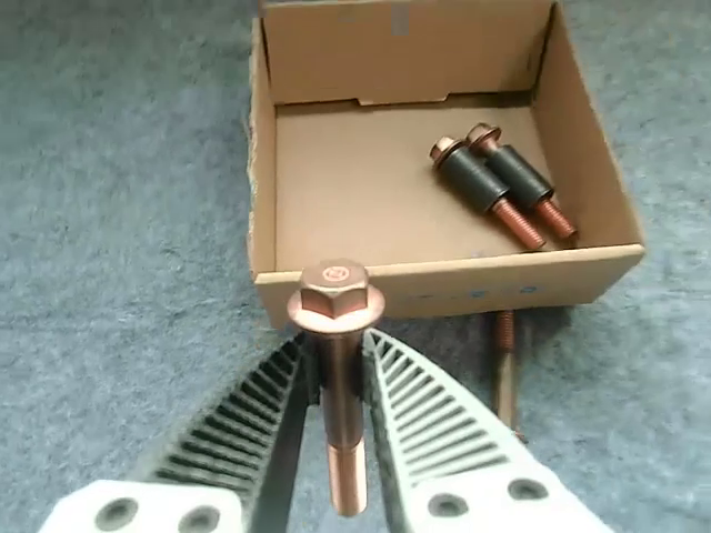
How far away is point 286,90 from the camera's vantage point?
0.278 m

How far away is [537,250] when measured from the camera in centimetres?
25.3

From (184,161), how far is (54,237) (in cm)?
7.8

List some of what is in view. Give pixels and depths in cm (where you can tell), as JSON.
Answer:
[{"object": "copper bolt", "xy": [337, 366], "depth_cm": 11.5}, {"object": "cardboard box", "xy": [271, 189]}]

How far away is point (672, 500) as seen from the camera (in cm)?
21.1

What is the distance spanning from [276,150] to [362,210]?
61 mm

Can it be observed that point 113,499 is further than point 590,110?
No

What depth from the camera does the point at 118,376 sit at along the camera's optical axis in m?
0.234

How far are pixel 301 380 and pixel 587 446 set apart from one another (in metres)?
0.165

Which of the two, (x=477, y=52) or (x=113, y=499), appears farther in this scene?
(x=477, y=52)

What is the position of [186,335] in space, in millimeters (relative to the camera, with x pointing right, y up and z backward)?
(-82, -33, -242)

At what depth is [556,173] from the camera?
26.8 centimetres

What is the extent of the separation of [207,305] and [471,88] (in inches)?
7.36

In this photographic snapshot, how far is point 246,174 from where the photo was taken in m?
0.279

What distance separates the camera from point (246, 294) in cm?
25.0

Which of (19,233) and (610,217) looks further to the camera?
(19,233)

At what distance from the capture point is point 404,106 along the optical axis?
293 mm

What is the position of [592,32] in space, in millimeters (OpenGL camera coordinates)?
(150, 148, -318)
